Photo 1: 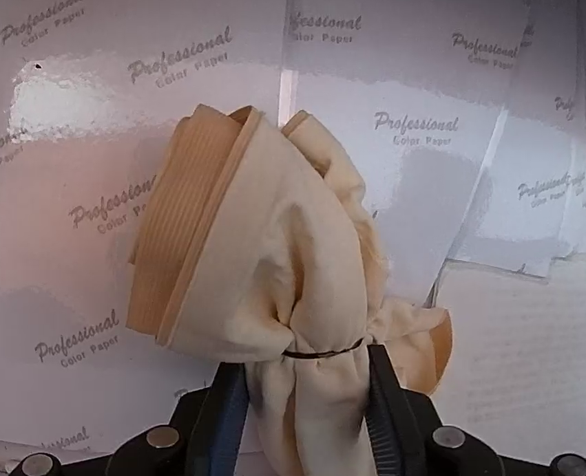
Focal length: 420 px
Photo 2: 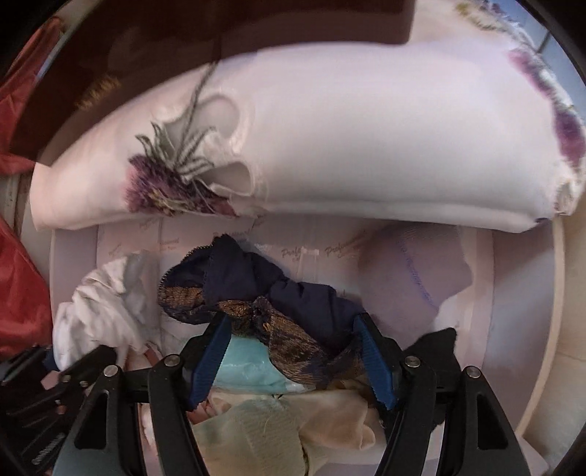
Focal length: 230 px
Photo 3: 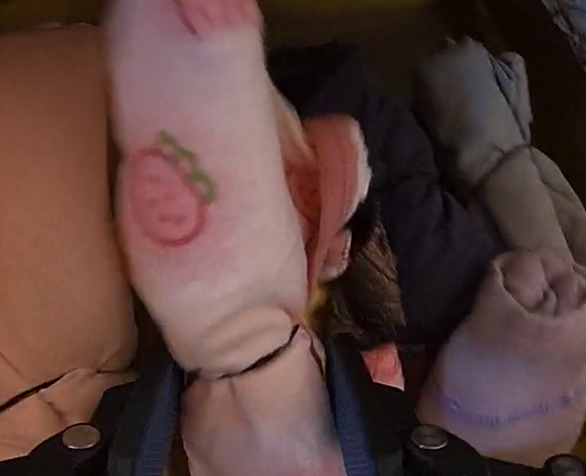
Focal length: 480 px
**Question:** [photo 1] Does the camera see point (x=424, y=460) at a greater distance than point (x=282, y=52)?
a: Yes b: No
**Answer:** b: No

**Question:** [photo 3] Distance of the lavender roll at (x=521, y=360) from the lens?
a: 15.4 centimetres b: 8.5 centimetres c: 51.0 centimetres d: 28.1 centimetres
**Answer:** a: 15.4 centimetres

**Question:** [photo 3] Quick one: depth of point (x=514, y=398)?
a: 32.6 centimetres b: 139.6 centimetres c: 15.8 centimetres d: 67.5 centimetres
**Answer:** c: 15.8 centimetres

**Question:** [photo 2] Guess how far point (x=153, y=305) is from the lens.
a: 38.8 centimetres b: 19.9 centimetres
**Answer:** b: 19.9 centimetres

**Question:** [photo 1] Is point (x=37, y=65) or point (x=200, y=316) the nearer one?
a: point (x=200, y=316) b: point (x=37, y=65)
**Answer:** a: point (x=200, y=316)

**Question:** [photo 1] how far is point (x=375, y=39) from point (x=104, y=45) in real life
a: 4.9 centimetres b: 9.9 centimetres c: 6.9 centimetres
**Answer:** b: 9.9 centimetres

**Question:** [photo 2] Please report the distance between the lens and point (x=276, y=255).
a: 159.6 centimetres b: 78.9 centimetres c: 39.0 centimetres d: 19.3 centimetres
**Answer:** d: 19.3 centimetres

